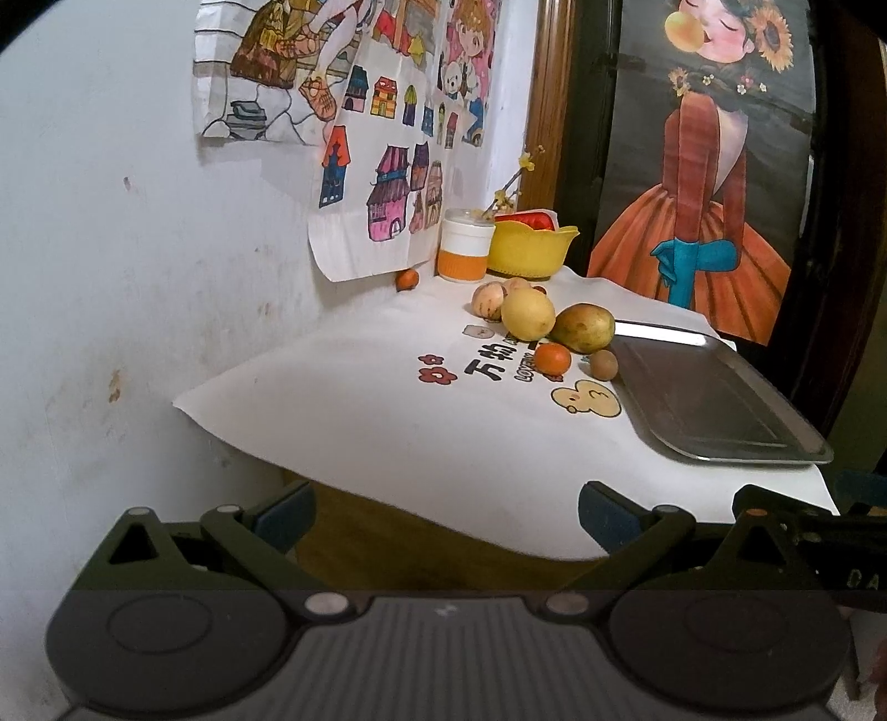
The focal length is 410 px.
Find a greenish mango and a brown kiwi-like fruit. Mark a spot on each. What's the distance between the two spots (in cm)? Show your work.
Greenish mango: at (583, 328), depth ≈ 38.8 cm
Brown kiwi-like fruit: at (602, 365), depth ≈ 35.4 cm
Offset across the image ≈ 3.9 cm
Depth offset = 38.8 - 35.4 = 3.4 cm
Total distance = √(offset across the image² + depth offset²) = √(3.9² + 3.4²) = 5.2 cm
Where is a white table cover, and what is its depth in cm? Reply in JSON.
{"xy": [387, 421], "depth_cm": 25.8}
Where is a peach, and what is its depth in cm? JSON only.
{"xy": [489, 299], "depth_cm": 45.7}
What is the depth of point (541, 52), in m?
0.63
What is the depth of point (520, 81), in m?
0.68
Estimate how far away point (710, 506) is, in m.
0.21
